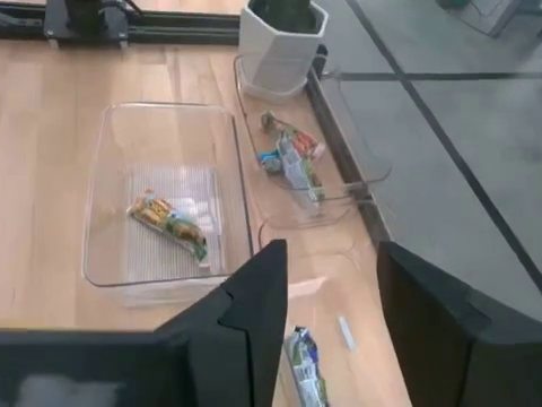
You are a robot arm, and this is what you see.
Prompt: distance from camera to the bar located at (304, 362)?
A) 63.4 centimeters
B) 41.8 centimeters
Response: B) 41.8 centimeters

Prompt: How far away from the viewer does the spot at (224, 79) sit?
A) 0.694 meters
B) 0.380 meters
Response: A) 0.694 meters

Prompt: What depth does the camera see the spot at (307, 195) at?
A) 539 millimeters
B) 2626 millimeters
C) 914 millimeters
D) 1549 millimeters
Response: A) 539 millimeters

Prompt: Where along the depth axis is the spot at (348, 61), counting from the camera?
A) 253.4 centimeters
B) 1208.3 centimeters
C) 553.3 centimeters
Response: A) 253.4 centimeters

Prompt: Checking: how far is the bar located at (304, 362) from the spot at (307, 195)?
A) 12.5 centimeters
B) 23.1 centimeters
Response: B) 23.1 centimeters

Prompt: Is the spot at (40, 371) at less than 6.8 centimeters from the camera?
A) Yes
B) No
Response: A) Yes

